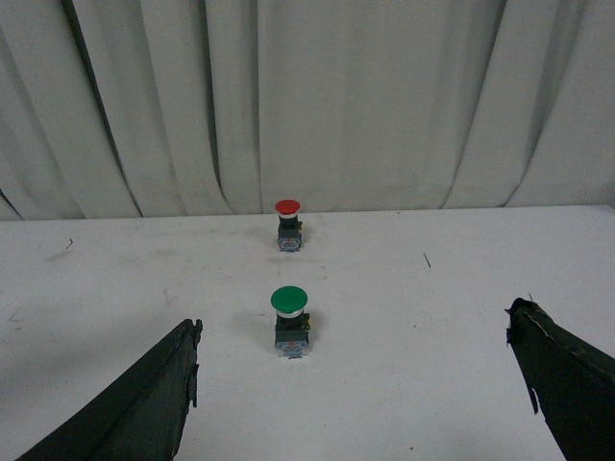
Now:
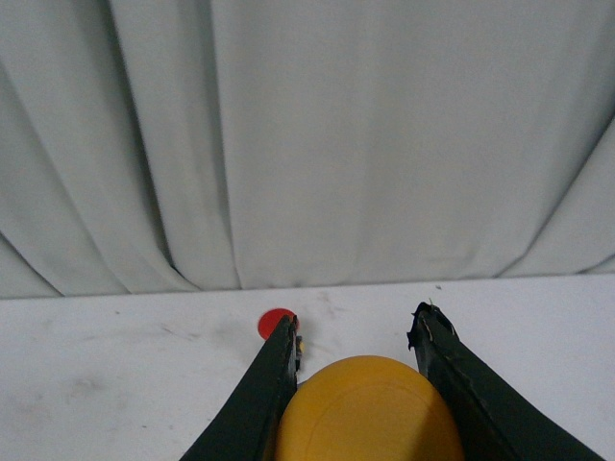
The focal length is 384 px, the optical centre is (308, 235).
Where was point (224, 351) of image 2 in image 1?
[252, 239]
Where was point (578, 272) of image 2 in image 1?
[498, 205]
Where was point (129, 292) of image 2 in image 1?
[187, 214]
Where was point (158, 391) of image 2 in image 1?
[210, 255]
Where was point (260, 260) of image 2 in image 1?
[277, 185]
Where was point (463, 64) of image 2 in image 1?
[389, 51]
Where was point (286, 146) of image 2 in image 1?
[294, 99]
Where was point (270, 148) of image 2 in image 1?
[285, 101]
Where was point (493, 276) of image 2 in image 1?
[437, 207]
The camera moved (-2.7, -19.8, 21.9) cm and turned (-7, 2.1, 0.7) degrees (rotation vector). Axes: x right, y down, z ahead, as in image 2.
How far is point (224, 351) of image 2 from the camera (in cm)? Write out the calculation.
Same point in image 1: (252, 239)
Lens distortion: small
Corrected for the turn = (252, 239) rotated by (7, -2.1, -0.7) degrees = (237, 193)
Shift in y = 193 - 351 = -158 px
Pixels from centre = 193 - 235 = -42 px
Depth = (focal length * move down - pixels from centre * move ahead) / shift = (384 * (-19.8) - (-42) * 21.9) / (-158) = (-7603.2 - (-919.8)) / (-158) = -6683.4 / (-158) = 42.3 cm
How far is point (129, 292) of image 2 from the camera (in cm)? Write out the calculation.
Same point in image 1: (187, 214)
Lens distortion: small
Corrected for the turn = (187, 214) rotated by (7, -2.1, -0.7) degrees = (169, 167)
Shift in y = 167 - 292 = -125 px
Pixels from centre = 167 - 235 = -68 px
Depth = (focal length * move down - pixels from centre * move ahead) / shift = (384 * (-19.8) - (-68) * 21.9) / (-125) = (-7603.2 - (-1489.2)) / (-125) = -6114 / (-125) = 48.9 cm
